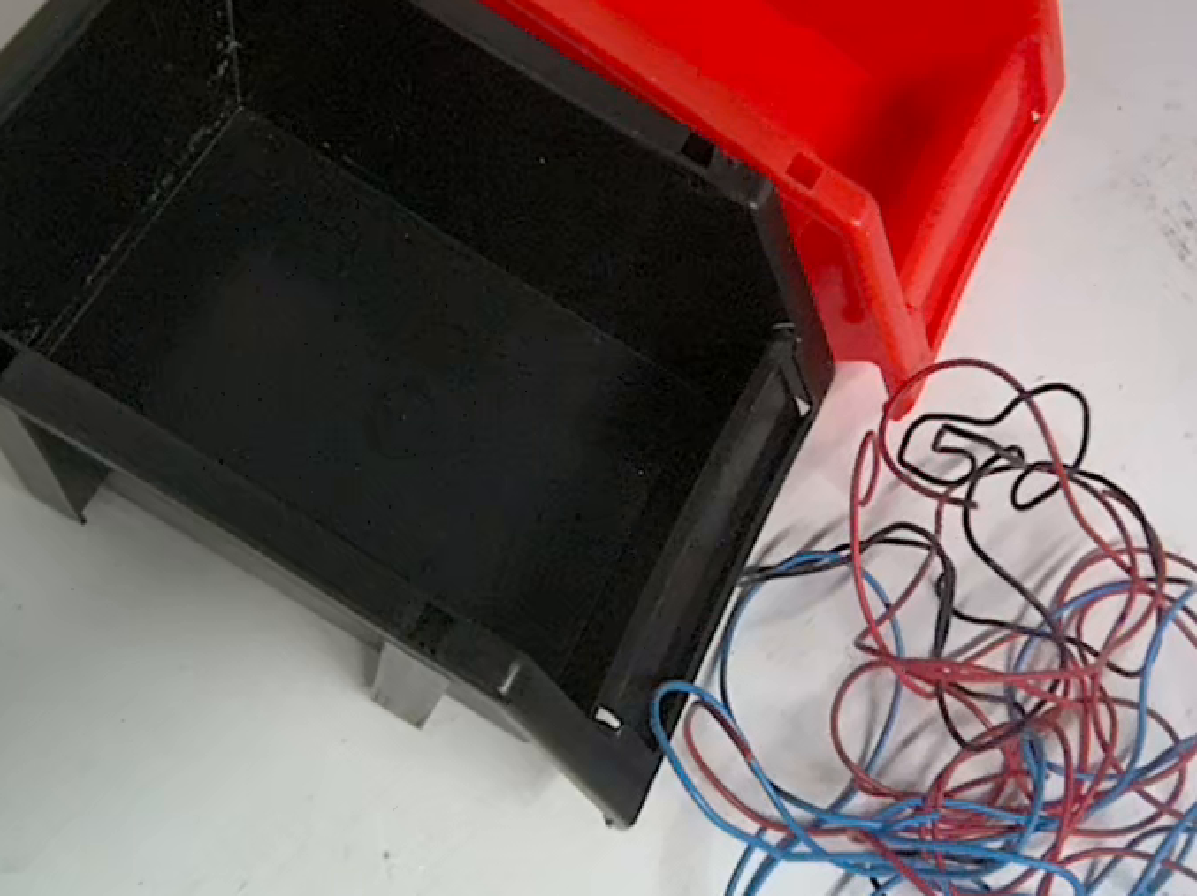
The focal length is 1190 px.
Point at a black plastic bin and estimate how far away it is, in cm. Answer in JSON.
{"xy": [320, 260], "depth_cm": 30.6}
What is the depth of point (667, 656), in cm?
25.7
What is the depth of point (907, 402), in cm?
30.5
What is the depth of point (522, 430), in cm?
30.5
